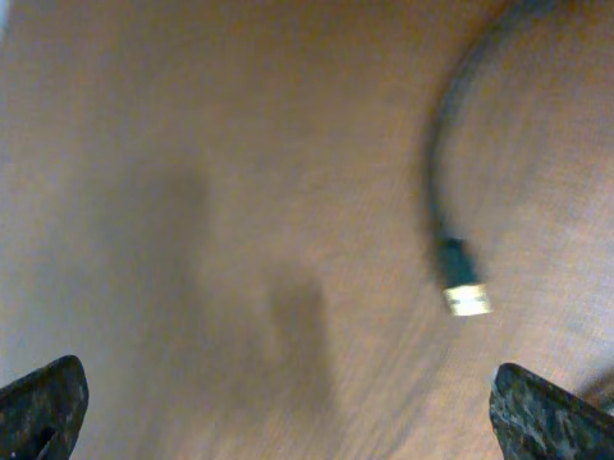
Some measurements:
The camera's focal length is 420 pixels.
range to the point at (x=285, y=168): 0.23 metres
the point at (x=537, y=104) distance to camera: 0.18 metres
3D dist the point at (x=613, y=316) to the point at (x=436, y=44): 0.14 metres
